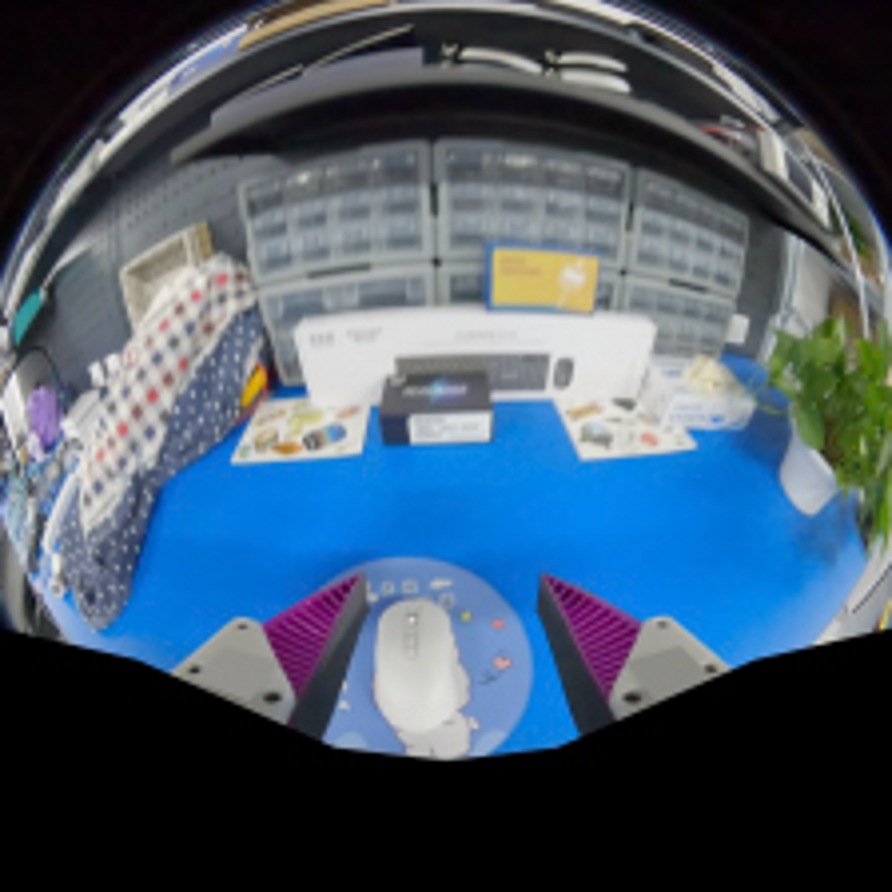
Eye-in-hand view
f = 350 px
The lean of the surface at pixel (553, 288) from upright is 1°.
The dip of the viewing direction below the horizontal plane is 43°.
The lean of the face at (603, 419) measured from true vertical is 89°.
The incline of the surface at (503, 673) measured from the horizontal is 1°.
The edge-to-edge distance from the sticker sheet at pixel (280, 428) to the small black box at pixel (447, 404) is 3.5 centimetres.
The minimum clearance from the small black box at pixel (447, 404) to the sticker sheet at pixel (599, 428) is 11.1 centimetres.
